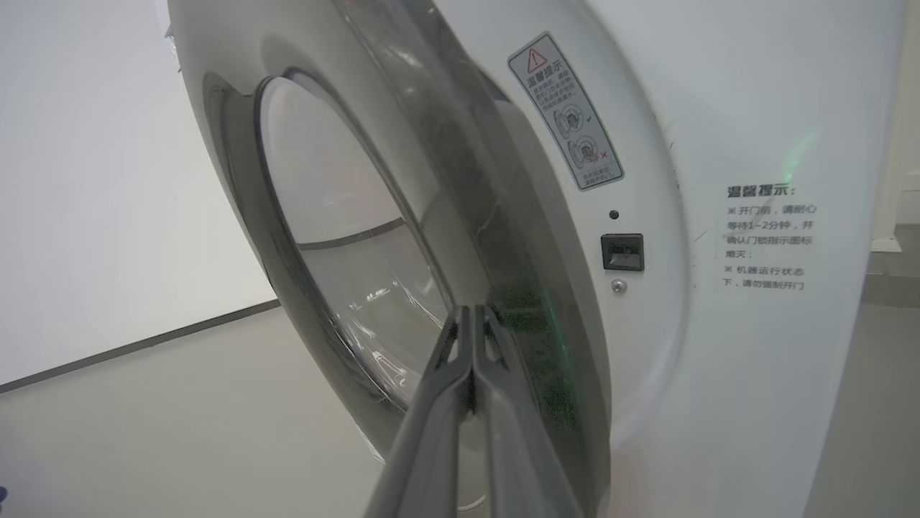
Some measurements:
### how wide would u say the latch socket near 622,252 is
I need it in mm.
20 mm

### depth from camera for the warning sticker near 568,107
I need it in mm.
168 mm

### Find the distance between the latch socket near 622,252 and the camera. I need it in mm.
185 mm

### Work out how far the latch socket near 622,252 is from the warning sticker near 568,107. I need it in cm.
7.9 cm

